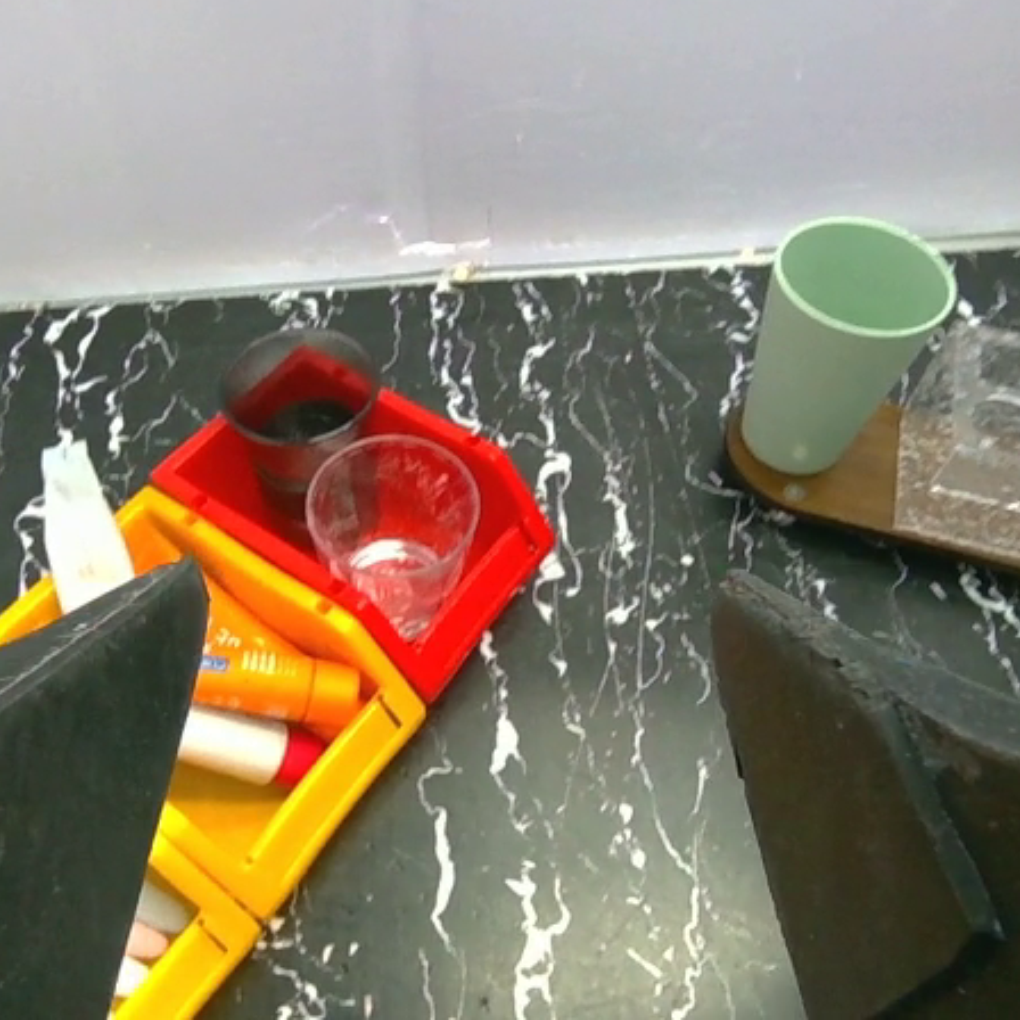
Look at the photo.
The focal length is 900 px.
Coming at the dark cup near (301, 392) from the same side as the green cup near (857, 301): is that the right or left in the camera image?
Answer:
right
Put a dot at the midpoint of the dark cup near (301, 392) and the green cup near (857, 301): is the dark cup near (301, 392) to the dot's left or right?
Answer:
left
